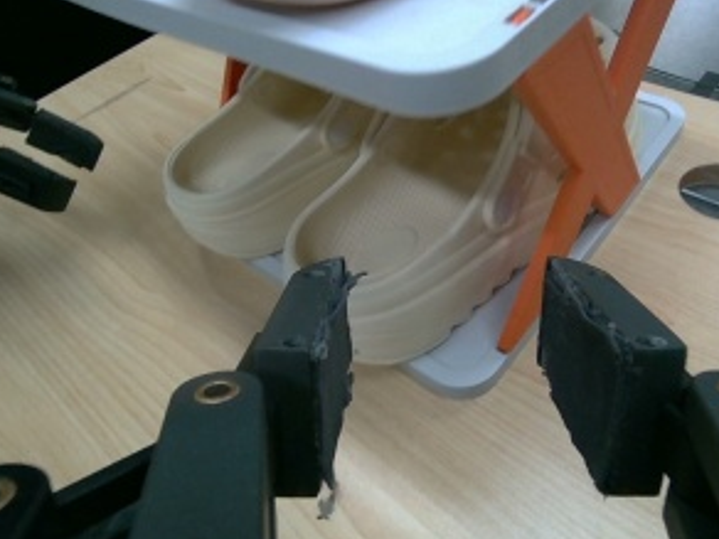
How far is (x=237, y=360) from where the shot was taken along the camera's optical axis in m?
0.297

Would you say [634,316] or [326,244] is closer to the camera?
[634,316]

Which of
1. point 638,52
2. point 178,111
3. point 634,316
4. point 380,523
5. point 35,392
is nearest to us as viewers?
point 634,316

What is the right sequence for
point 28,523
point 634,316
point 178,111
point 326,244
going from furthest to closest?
point 178,111 > point 326,244 > point 634,316 > point 28,523

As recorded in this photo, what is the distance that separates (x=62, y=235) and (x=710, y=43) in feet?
5.923

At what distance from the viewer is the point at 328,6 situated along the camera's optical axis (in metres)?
0.160

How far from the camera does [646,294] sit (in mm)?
271

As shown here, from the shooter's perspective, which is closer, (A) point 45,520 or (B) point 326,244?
(A) point 45,520

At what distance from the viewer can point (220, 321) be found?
317 millimetres

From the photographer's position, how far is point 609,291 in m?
0.084

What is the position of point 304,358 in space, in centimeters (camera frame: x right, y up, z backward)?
(-0.7, -1.2, -7.3)

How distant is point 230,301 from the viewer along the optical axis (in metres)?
0.326

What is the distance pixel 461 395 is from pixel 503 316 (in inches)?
1.81

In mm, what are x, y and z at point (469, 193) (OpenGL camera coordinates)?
(59, 41, -282)

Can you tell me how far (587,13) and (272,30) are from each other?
0.091m

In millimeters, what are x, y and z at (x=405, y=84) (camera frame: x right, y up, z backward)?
(11, 44, -129)

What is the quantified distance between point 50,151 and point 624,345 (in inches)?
14.70

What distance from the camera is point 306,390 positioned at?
0.242 feet

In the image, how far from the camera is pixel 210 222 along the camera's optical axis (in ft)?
0.994

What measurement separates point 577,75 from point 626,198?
0.467ft

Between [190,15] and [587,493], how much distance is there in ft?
0.770

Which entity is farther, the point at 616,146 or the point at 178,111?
the point at 178,111

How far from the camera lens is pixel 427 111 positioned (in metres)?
0.131
